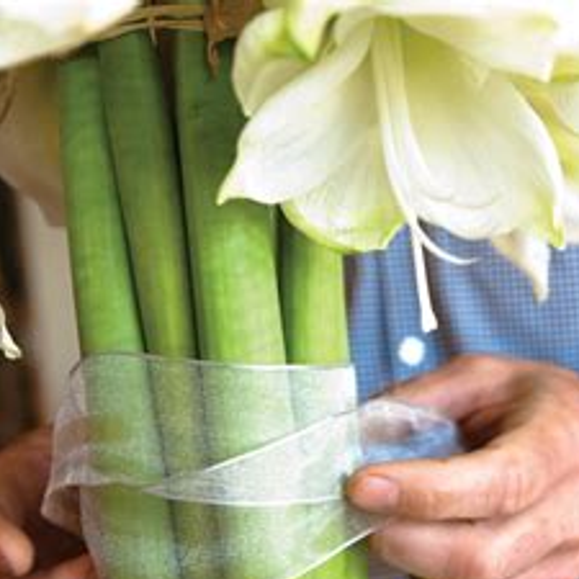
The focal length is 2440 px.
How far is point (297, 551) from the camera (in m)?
1.02
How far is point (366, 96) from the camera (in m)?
0.96
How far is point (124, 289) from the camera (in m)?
1.03
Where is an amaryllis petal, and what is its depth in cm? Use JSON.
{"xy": [461, 142], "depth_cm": 97.6}
